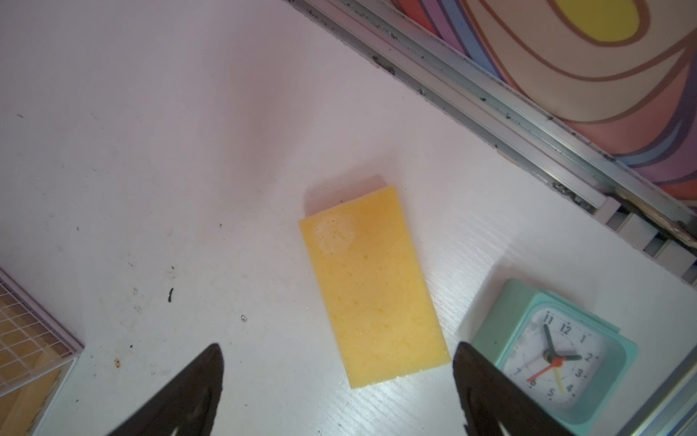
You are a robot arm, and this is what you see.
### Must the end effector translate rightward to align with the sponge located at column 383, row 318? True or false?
true

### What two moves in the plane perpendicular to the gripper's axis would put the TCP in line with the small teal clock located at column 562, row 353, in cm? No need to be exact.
right by 13 centimeters, down by 4 centimeters

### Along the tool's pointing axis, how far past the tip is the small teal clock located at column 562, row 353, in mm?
29 millimeters

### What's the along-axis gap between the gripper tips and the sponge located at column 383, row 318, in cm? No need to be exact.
5 centimeters

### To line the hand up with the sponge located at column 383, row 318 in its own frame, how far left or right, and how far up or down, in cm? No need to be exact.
right by 3 centimeters, down by 4 centimeters

